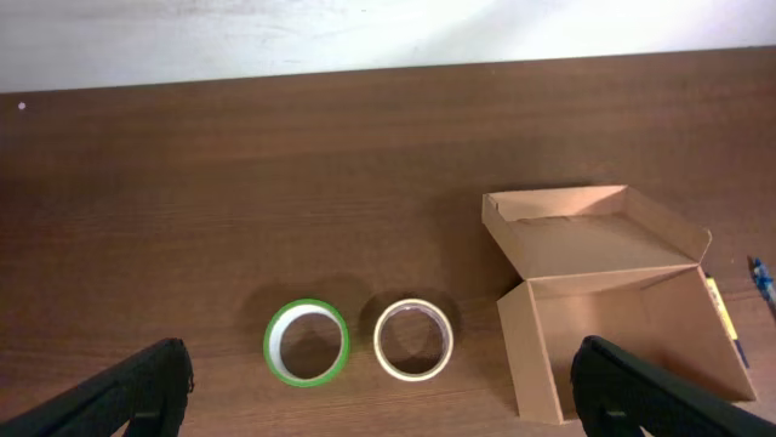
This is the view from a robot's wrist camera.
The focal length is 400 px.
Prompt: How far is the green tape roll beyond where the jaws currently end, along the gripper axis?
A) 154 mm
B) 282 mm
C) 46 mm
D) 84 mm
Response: B) 282 mm

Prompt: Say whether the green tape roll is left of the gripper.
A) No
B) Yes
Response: B) Yes

